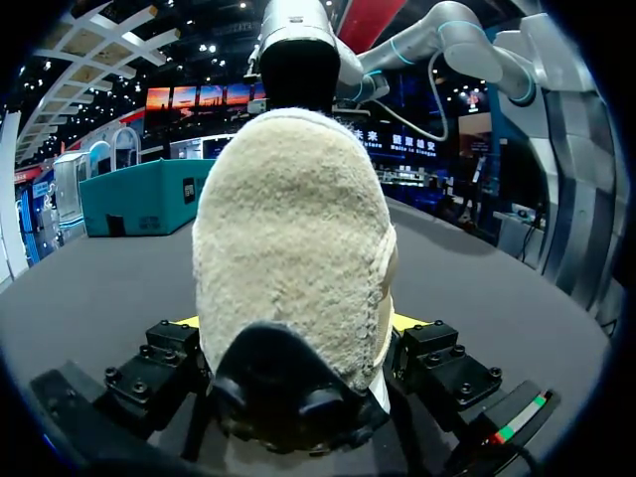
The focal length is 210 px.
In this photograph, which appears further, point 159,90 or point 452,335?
point 159,90

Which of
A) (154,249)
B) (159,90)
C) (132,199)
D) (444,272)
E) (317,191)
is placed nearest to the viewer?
(317,191)

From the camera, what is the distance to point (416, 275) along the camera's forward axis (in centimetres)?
21.1

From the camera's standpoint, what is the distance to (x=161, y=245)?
28.0 centimetres

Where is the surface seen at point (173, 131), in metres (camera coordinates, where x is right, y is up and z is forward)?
(-3.442, 2.651, 3.916)

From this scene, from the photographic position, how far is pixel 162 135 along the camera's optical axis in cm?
388.6

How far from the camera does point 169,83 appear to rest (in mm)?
3364

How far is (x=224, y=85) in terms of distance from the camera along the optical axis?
375.6 centimetres

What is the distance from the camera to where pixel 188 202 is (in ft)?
1.314

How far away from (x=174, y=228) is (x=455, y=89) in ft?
15.686

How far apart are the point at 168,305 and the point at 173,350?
0.126 metres

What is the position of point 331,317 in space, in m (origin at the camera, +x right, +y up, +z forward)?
(0.005, -0.021, 0.053)

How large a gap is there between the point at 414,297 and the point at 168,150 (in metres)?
5.856

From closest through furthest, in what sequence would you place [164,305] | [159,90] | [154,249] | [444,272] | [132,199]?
[164,305], [444,272], [154,249], [132,199], [159,90]

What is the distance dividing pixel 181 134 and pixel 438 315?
18.727 feet

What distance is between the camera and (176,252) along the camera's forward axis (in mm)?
258

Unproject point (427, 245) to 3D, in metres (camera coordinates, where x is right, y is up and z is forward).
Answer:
(0.183, -0.012, 0.296)

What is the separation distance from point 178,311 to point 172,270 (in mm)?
87

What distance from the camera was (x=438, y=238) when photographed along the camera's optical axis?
0.324 m

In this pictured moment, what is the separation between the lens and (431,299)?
0.167 m

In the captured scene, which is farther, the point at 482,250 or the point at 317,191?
the point at 482,250

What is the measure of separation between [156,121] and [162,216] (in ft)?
19.177

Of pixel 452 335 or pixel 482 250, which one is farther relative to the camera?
pixel 482 250
